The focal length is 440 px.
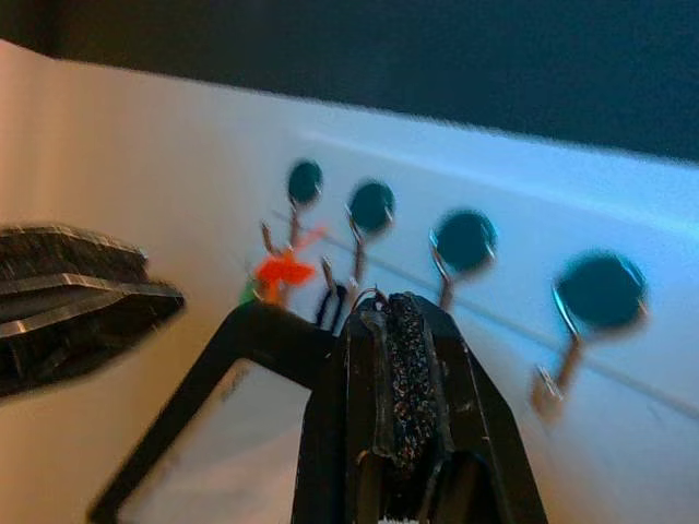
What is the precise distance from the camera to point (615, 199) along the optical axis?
4.55 inches

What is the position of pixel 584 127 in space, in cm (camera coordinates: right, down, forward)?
(6.6, -3.6, 12.4)

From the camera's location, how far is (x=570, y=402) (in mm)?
112

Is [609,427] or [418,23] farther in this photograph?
[418,23]

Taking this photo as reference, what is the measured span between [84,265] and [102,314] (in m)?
0.01

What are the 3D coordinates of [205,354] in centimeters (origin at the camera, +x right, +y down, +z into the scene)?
(-4.0, 2.8, 12.5)

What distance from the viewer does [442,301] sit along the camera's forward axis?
5.50 inches

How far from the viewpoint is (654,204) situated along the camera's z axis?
11.0cm

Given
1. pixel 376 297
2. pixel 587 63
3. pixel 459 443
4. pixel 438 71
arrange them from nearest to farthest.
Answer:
pixel 459 443 < pixel 376 297 < pixel 587 63 < pixel 438 71

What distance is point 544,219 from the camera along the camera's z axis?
0.13m

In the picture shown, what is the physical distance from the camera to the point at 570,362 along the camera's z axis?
113 millimetres

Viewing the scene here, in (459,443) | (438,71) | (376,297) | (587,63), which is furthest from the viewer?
(438,71)

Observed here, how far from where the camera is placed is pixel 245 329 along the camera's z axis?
121mm

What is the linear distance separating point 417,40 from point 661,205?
0.10 metres

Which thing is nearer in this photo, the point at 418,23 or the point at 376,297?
the point at 376,297

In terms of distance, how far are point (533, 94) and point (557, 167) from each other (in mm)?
26

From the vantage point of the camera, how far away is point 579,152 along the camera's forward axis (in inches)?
4.87

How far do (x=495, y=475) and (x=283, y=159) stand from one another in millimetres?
176

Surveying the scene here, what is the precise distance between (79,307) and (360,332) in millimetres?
80

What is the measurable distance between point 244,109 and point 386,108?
103mm

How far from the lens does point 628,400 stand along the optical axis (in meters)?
0.10

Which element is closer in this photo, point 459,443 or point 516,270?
point 459,443

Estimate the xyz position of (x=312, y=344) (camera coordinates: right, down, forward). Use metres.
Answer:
(-0.009, 0.023, 0.114)
